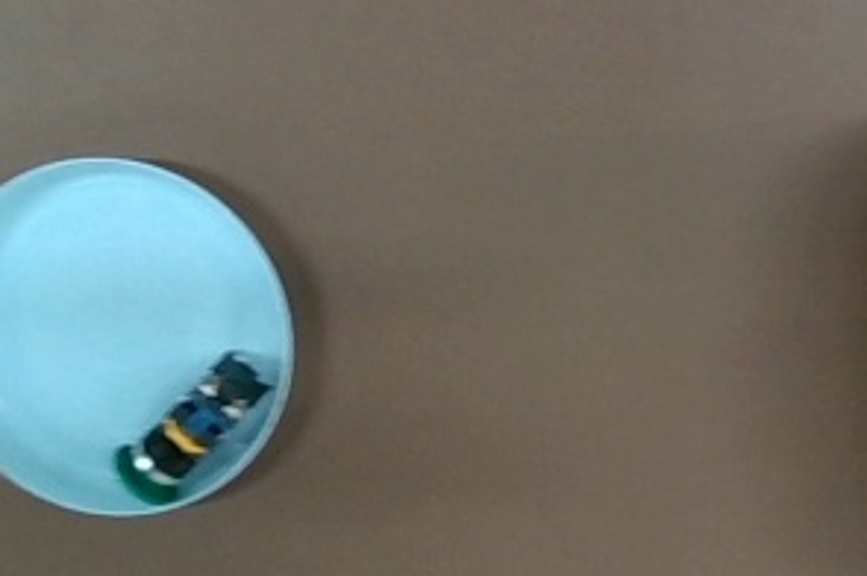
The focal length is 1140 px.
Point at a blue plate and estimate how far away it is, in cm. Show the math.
Position in the image: (95, 286)
Opposite edges: (110, 160), (110, 515)
Span in the image = 515 − 160 = 355 px
Real span ≈ 18.2 cm
Distance = focal length × real span ÷ span in the image = 1140 × 18.2 ÷ 355 = 58.4 cm
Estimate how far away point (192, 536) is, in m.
0.60
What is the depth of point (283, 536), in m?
0.60
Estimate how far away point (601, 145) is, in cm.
56.9
